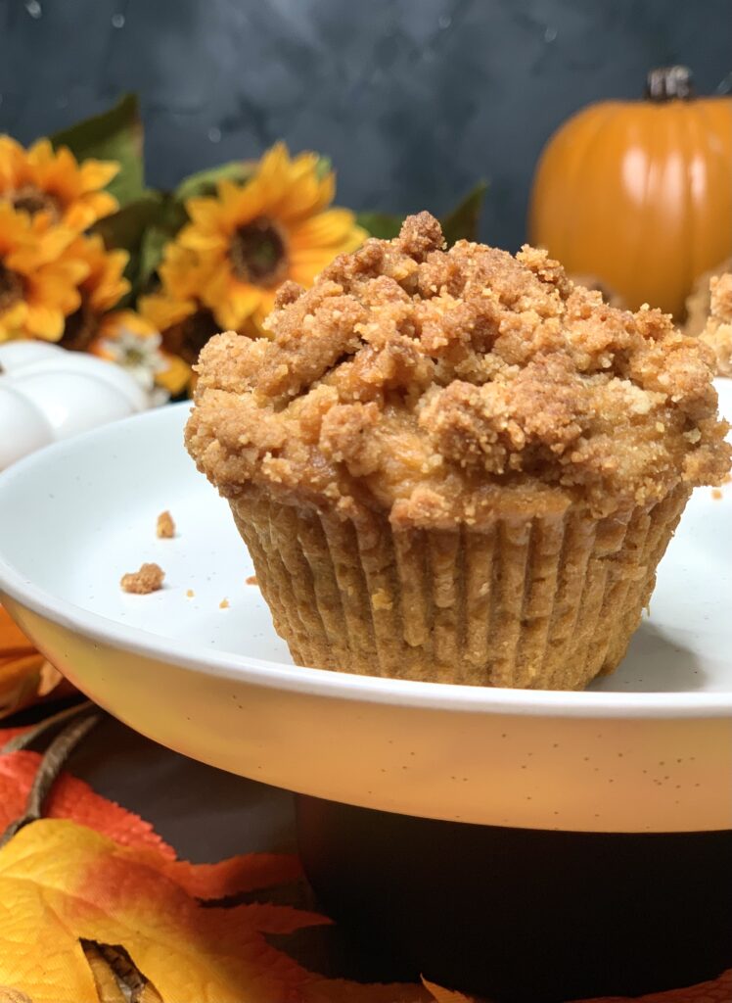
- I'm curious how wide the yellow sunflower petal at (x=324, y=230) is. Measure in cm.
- 1.4cm
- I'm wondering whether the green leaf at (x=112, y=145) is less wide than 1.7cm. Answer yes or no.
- No
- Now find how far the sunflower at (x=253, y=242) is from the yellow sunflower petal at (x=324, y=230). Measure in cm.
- 2.8cm
